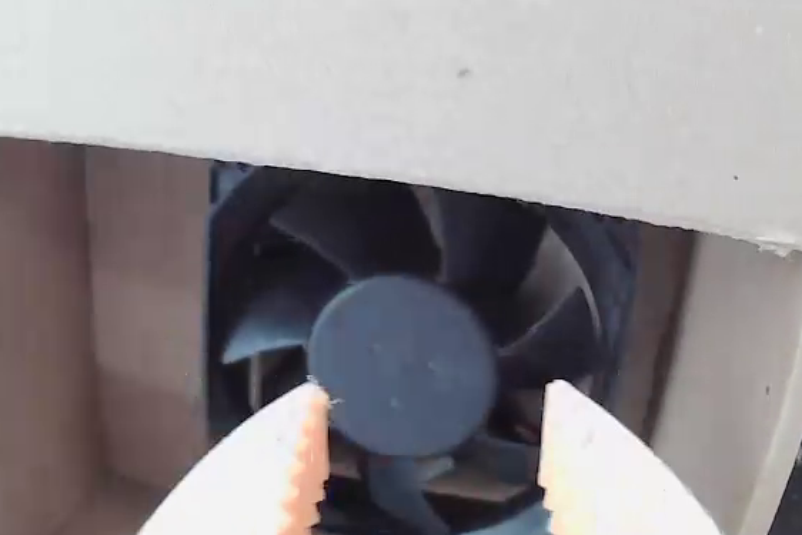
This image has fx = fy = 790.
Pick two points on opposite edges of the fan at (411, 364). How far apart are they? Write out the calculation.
Real span ≈ 10.3 cm
Edge pixels: (206, 329), (606, 398)
Span in the image = √((606 - 206)² + (398 - 329)²) = 406 px
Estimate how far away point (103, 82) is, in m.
0.102
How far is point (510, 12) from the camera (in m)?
0.093
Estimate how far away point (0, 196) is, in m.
0.167
